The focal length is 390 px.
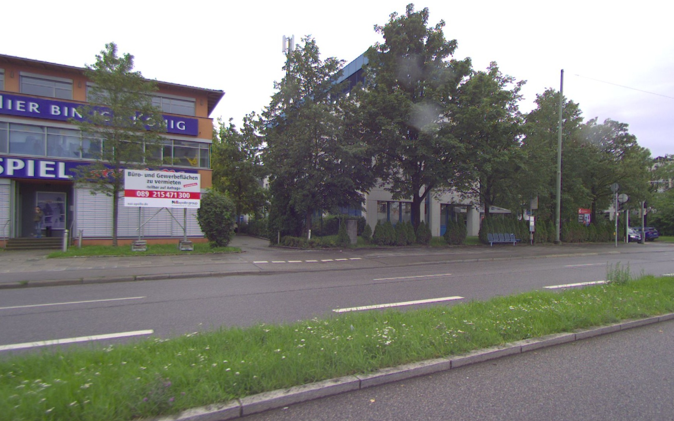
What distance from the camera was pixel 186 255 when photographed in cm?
1519

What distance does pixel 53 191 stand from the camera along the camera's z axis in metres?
23.2

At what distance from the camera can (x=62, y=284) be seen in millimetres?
9660

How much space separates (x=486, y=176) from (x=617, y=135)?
1462cm

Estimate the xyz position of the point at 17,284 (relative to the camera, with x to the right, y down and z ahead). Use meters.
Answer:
(-7.93, 1.78, 9.77)

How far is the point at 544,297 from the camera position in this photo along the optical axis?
21.1 ft

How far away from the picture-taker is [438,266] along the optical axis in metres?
13.9

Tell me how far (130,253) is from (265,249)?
17.7 ft

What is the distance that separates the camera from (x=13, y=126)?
68.8ft

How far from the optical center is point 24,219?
2265 centimetres

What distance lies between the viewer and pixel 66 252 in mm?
14821

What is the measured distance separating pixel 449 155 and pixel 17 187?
2431cm

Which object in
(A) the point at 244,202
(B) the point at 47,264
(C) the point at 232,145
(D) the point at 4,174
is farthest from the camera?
(A) the point at 244,202

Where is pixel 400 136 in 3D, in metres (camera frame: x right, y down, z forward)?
(3.41, -3.80, 20.73)

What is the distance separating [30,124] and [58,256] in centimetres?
1156

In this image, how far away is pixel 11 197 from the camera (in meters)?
21.0

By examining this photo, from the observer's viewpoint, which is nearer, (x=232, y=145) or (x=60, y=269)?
(x=60, y=269)

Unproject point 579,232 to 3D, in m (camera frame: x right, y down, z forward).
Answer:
(19.06, 1.68, 29.94)

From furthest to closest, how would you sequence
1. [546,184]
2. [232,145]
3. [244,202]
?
[244,202] > [232,145] > [546,184]

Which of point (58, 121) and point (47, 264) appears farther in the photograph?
point (58, 121)

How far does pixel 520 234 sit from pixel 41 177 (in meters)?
29.9

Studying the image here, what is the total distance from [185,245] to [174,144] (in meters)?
9.75

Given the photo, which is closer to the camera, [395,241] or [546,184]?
[395,241]
